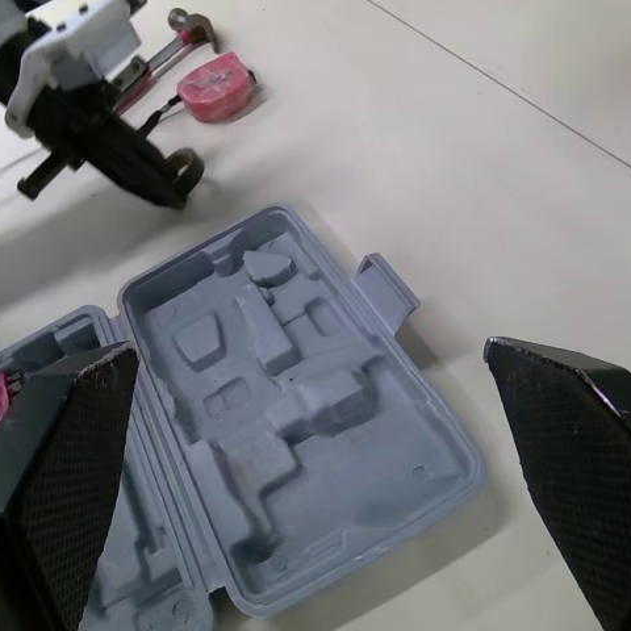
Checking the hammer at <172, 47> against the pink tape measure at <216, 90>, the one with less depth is the pink tape measure.
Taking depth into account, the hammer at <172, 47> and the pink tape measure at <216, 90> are 106 mm apart.
